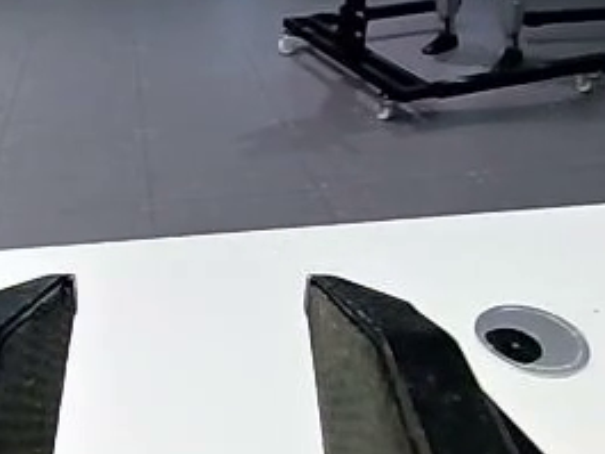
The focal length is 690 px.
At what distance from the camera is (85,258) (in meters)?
0.45

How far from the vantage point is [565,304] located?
0.44m

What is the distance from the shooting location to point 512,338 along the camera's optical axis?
0.41 meters

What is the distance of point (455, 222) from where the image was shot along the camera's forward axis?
516mm

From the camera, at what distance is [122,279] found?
1.434ft

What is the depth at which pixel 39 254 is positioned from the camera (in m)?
0.45

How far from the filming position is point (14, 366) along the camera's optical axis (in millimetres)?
72

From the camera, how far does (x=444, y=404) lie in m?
0.07

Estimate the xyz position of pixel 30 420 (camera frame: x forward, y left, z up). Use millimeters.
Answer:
(77, 31, -23)

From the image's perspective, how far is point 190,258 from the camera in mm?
459
